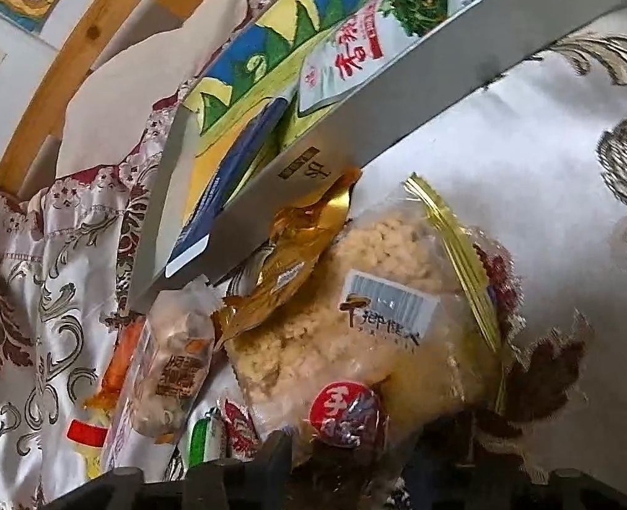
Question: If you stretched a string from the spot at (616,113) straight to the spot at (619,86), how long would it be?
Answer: 0.013 m

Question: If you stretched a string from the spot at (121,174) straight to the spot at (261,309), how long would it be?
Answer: 0.428 m

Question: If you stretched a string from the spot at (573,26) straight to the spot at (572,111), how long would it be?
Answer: 0.045 m

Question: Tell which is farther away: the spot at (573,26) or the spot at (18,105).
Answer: The spot at (18,105)

